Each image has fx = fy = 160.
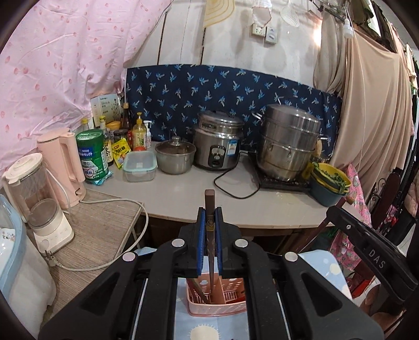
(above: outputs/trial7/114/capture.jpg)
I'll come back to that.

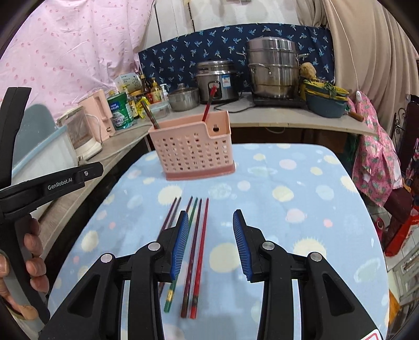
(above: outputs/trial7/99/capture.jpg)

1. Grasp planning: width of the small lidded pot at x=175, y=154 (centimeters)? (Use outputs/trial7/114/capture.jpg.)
17.5 cm
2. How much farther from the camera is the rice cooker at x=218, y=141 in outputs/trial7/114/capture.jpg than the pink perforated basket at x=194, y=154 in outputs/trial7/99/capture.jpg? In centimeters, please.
32.3 cm
